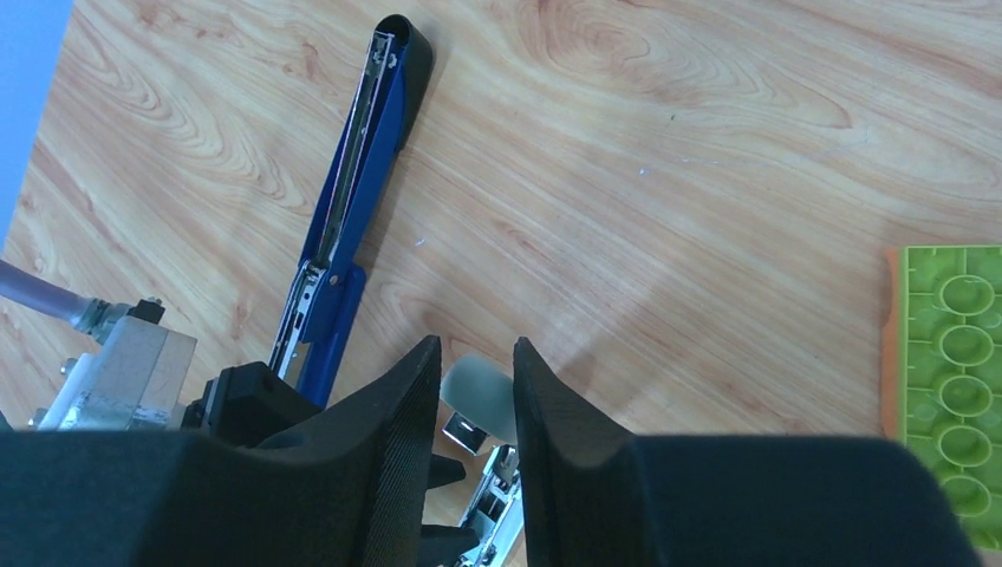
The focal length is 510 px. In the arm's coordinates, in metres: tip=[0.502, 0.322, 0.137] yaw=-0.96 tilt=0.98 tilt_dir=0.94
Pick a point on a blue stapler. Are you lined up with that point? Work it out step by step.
Blue stapler: pixel (329, 282)
Spot straight below the gripper: (582, 329)
Gap right in the picture ~ -0.140 m
Gap up in the picture ~ 0.023 m
Picture right, in the arm's axes = (cos(yaw), sin(yaw)) = (cos(-0.96), sin(-0.96)) = (0.574, -0.819)
Picture up, in the arm's axes = (-sin(yaw), cos(yaw)) = (0.819, 0.574)
Move = gap right * picture right + gap up * picture up = -0.140 * (0.574, -0.819) + 0.023 * (0.819, 0.574) = (-0.062, 0.128) m
New position = tip + move = (0.502, 0.322) + (-0.062, 0.128) = (0.440, 0.450) m
Distance to move = sqrt((-0.062)**2 + 0.128**2) = 0.142 m
Lined up (within 0.02 m)? 0.142 >= 0.02, so no
